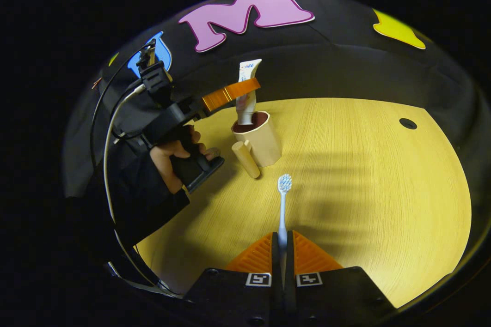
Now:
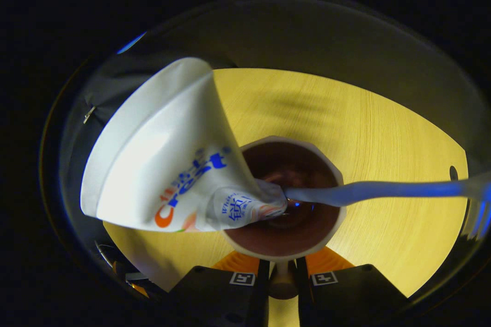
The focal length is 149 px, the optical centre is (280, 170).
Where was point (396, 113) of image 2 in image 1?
[333, 102]
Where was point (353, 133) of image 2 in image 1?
[296, 119]
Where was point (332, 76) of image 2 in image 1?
[285, 96]
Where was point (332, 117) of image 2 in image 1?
[284, 116]
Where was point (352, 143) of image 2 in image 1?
[295, 124]
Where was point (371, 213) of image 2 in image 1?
[314, 152]
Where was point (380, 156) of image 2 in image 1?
[316, 125]
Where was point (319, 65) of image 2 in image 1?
[274, 92]
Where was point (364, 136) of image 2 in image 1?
[304, 119]
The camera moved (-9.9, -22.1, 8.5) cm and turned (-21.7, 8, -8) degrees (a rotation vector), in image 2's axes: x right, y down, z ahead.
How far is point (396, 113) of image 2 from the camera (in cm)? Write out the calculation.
In image 1: (333, 102)
Lens distortion: too large to triangulate
Estimated depth ≈ 23.7 cm
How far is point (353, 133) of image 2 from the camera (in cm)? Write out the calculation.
In image 1: (296, 119)
Lens distortion: too large to triangulate
Estimated depth ≈ 23.0 cm
